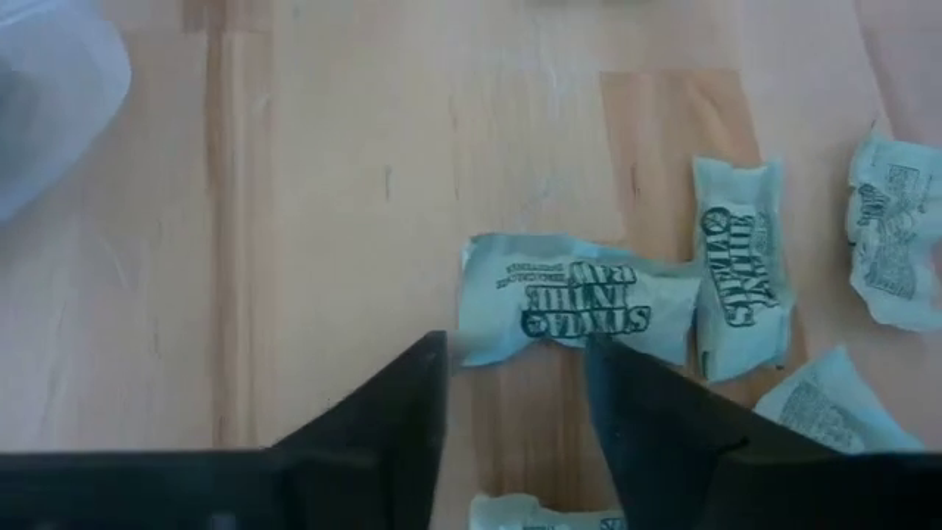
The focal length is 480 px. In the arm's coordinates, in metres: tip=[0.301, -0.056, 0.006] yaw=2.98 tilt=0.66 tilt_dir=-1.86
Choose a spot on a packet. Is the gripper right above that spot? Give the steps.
Packet: at (580, 301)
Going straight down, the gripper lands at: (519, 353)
Gap right in the image ≈ 0.013 m
Gap up in the image ≈ 0.011 m
Image right, in the arm's axes = (cos(yaw), sin(yaw)) = (cos(2.98), sin(2.98)) = (-0.987, 0.161)
Image up, in the arm's axes = (-sin(yaw), cos(yaw)) = (-0.161, -0.987)
Move = gap right × image right + gap up × image up = 0.013 × (-0.987, 0.161) + 0.011 × (-0.161, -0.987) = (-0.015, -0.009) m
Goal = tip + move = (0.301, -0.056) + (-0.015, -0.009) = (0.286, -0.065) m
Length of the move = √((-0.015)² + (-0.009)²) = 0.017 m
Lined up (within 0.02 m)? 0.017 < 0.02, so yes
